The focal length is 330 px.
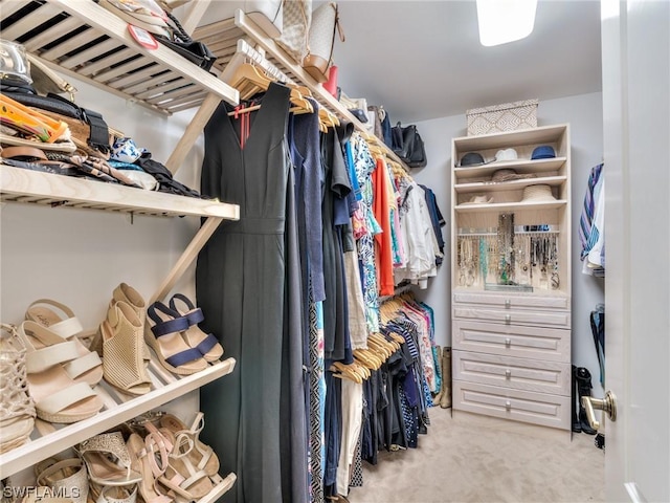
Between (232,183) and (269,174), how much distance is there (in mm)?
169

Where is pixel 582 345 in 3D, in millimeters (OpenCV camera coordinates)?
(2007, 760, 2664)

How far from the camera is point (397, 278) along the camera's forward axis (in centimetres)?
238

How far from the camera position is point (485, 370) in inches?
98.5

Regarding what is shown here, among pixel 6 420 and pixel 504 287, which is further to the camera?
pixel 504 287

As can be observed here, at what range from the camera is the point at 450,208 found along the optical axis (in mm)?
3004

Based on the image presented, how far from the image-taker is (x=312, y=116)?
1223mm

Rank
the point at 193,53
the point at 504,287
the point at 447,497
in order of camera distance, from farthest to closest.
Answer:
the point at 504,287 > the point at 447,497 > the point at 193,53

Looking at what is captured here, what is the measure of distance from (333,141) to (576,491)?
2.24 meters

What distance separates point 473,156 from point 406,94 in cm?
75

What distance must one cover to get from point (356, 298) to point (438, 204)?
77.9 inches

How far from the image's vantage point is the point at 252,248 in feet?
3.64

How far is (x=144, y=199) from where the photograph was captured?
722mm

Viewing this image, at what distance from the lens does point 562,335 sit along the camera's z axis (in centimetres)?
230

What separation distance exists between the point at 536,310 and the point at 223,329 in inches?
87.5

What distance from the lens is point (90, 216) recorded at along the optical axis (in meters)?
0.94

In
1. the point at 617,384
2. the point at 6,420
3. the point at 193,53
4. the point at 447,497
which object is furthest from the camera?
the point at 447,497

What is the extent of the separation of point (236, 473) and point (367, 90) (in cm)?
250

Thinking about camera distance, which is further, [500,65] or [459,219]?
[459,219]

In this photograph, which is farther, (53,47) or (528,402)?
(528,402)

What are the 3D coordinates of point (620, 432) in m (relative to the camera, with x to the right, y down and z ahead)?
(0.56, 0.36, 0.65)

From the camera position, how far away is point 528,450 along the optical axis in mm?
2172

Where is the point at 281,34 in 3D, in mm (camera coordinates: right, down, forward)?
(-188, -757, 1145)
